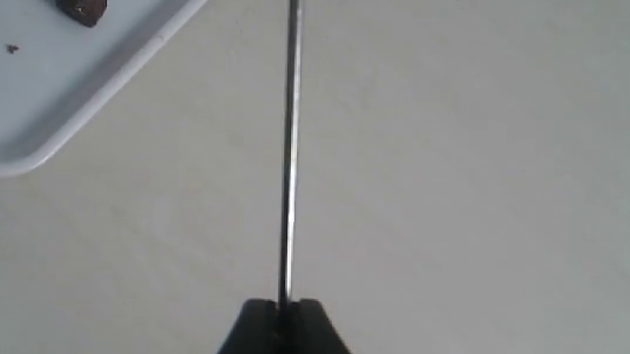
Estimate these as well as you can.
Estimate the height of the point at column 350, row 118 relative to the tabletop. Its height is 0.0 centimeters.
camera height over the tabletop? It's 29.8 centimeters up.
